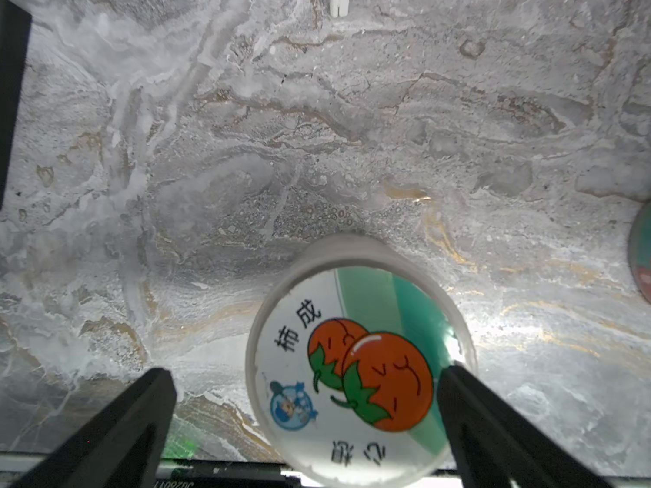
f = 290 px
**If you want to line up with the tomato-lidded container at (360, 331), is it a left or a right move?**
right

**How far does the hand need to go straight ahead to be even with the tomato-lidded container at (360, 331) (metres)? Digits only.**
0.013

